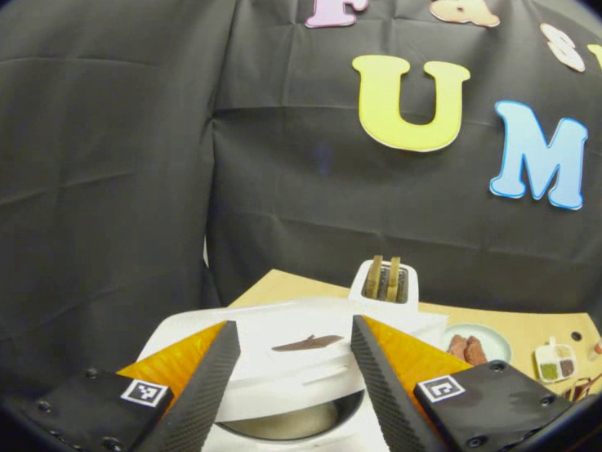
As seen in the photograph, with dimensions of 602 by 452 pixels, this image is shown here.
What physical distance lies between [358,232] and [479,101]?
0.572 metres

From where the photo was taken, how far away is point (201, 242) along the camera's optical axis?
1023 mm

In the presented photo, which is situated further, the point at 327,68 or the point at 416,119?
the point at 327,68

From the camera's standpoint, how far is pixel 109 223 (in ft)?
2.109

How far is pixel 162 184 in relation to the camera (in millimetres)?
792

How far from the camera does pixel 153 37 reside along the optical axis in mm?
531

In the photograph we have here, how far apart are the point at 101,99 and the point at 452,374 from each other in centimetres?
88.2

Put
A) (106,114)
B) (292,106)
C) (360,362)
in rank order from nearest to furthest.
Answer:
(360,362) < (106,114) < (292,106)

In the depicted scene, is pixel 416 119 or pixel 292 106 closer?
pixel 416 119

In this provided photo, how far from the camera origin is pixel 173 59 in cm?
64.3

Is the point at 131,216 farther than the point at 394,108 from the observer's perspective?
Yes

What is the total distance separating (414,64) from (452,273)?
0.699m

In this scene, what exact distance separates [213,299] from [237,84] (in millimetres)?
1046

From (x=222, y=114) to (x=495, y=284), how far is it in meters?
1.153

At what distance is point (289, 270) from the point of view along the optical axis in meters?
0.904

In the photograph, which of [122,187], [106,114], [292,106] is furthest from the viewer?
[292,106]

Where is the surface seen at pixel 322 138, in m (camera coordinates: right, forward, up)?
(0.066, 0.740, 0.297)

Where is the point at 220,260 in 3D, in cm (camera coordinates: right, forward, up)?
(-33.3, 103.4, -16.5)

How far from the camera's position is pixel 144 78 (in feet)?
1.922

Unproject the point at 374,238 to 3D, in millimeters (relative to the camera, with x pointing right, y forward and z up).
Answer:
(218, 750, -43)

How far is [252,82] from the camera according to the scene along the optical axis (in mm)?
806

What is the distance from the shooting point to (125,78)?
0.527m

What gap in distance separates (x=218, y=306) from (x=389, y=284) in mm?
902
